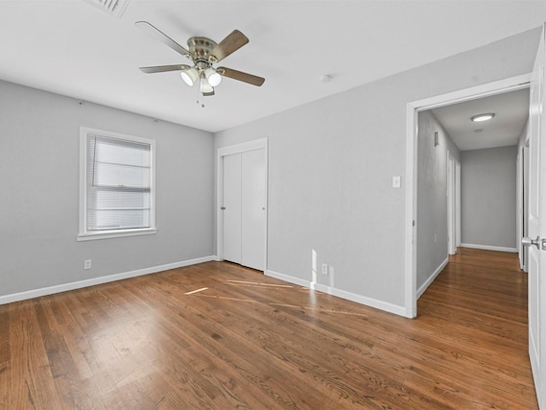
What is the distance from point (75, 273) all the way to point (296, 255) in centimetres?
290

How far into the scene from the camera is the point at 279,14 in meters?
1.83

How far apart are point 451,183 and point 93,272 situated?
21.8 ft

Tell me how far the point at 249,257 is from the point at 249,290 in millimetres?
1127

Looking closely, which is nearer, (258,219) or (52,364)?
(52,364)

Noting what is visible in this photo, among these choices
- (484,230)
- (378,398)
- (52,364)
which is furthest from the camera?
(484,230)

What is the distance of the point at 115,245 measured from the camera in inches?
148

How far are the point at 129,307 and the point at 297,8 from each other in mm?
3153

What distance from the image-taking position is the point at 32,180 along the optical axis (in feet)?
10.1

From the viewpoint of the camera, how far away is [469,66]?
219cm

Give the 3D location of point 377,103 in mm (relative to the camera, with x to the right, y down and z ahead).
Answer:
(1129, -1096, 2774)

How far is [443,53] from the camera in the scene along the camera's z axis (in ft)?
7.38

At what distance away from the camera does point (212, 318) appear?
2.54 m

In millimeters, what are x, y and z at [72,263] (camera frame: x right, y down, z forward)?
(-2583, 756, 3383)

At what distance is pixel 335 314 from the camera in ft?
8.60

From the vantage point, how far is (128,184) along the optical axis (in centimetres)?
392

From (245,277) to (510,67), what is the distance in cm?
369

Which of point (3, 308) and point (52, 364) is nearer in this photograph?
point (52, 364)

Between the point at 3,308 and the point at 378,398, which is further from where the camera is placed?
the point at 3,308

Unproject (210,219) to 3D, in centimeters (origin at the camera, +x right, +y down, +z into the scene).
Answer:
(-118, 28, 495)

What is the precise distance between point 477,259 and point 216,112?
18.2 feet

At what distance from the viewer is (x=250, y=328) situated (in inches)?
91.6

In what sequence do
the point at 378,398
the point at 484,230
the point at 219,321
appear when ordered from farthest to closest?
the point at 484,230, the point at 219,321, the point at 378,398
